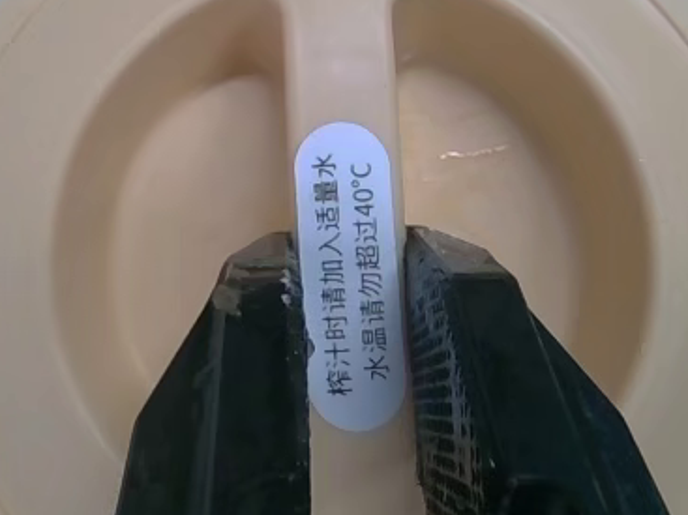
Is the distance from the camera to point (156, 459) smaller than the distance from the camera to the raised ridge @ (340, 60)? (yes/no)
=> Yes
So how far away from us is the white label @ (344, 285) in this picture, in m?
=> ~0.100 meters
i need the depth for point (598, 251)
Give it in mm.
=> ~114 millimeters
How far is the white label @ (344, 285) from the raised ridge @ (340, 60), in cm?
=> ~3.2 centimeters
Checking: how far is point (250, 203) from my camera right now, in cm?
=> ~11.5 centimeters
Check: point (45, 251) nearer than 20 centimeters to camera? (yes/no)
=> Yes
